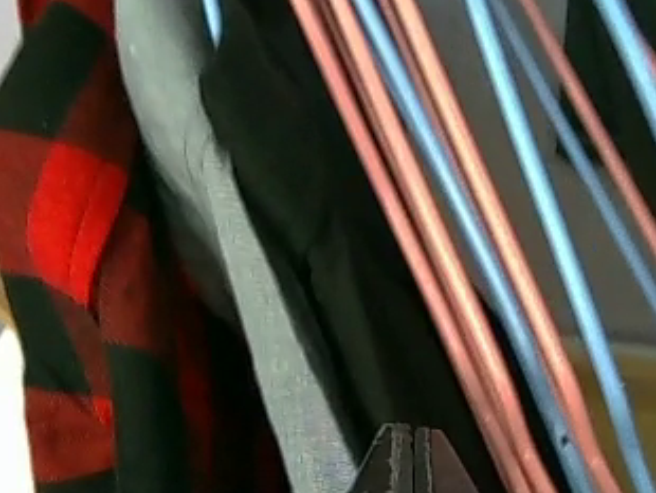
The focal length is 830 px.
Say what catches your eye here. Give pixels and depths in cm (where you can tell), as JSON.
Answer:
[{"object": "black shirt", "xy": [299, 180], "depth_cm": 20.3}, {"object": "grey shirt", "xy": [193, 223], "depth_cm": 22.1}, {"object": "hangers", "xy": [540, 185]}]

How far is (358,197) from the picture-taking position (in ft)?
0.70

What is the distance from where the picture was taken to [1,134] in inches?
8.69

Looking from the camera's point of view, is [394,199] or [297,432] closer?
[297,432]

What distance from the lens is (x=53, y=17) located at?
0.753 ft

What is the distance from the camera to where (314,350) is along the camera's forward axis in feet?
0.61

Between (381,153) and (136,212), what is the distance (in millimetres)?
64

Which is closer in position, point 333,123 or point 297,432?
point 297,432

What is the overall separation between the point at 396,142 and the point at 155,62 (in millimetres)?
63

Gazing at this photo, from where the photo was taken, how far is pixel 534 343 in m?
0.20

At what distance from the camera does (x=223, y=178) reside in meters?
0.20

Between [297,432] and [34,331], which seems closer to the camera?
[297,432]

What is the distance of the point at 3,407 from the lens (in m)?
0.83

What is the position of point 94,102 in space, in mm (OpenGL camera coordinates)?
(-59, 36, -222)

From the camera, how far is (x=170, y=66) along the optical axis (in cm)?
21.4

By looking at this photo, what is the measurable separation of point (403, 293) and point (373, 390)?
0.03 meters

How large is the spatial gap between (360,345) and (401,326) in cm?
1.8

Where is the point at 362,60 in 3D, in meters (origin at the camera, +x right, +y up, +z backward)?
(0.009, 0.045, -0.206)
